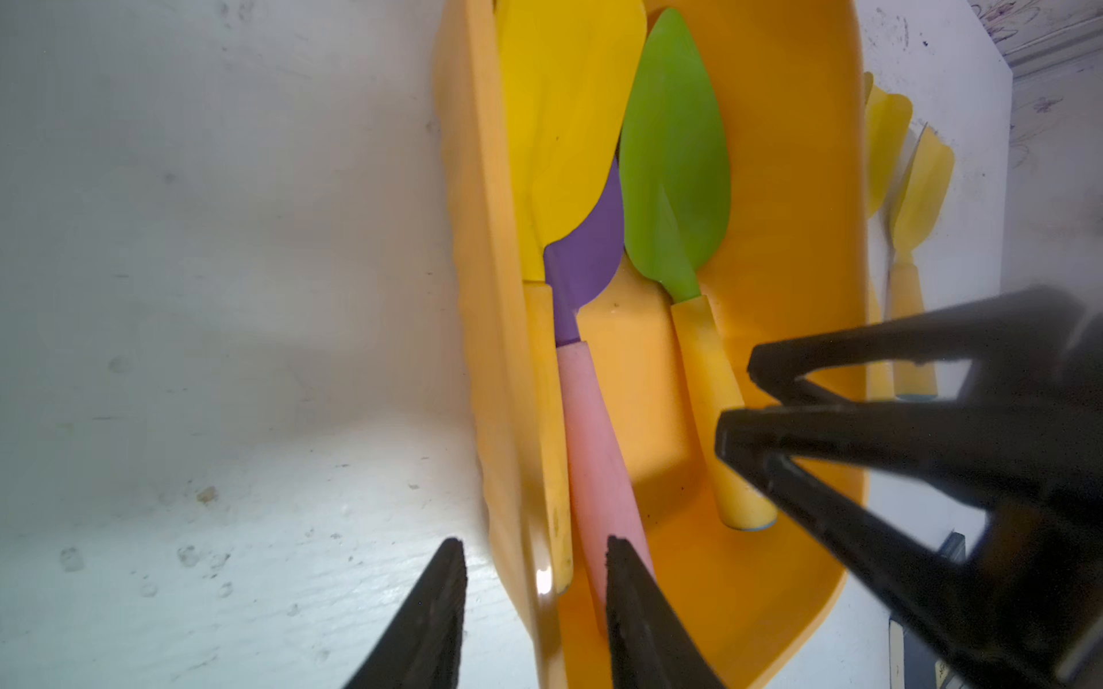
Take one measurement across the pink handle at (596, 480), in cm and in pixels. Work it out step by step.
Actual span ≈ 2.2 cm
Edges: (570, 486), (628, 473)
Span in the image = √((628 − 570)² + (486 − 473)²) = 59 px
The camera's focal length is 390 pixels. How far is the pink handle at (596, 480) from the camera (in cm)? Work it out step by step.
Depth = focal length × actual span / span in the image = 390 × 2.2 / 59 = 14.5 cm
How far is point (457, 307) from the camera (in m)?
0.140
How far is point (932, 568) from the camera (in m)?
0.086
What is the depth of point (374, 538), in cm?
12.9
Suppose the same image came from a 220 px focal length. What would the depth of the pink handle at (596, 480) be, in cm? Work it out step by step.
Depth = focal length × actual span / span in the image = 220 × 2.2 / 59 = 8.2 cm
